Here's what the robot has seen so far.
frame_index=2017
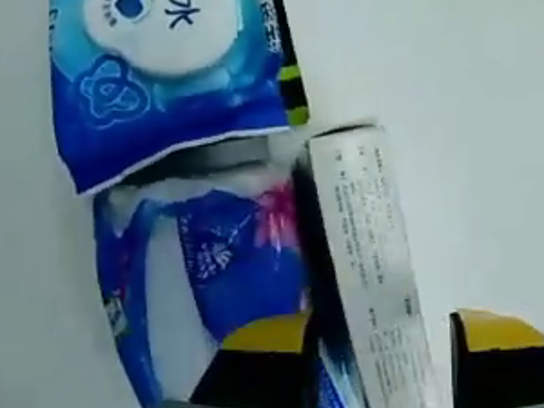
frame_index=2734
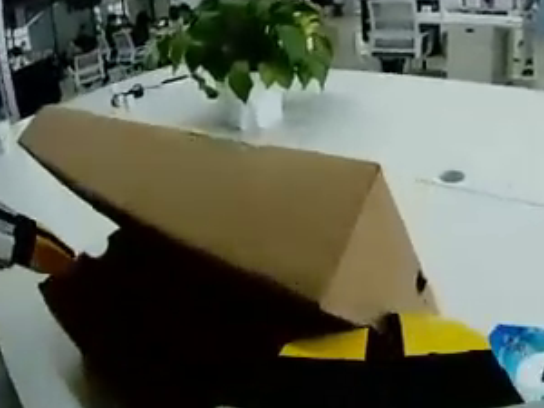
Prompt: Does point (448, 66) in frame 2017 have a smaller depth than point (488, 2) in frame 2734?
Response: yes

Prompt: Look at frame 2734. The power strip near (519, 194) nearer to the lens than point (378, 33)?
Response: yes

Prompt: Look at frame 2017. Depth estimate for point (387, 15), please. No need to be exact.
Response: 182 mm

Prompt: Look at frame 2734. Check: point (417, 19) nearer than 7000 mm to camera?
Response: yes

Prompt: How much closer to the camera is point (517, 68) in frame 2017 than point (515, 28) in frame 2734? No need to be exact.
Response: 2171 mm

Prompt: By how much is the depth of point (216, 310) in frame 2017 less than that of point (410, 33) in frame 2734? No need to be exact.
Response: 2762 mm

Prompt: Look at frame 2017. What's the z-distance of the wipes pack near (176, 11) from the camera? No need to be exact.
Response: 147 mm

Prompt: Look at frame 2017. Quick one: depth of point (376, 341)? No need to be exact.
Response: 127 mm

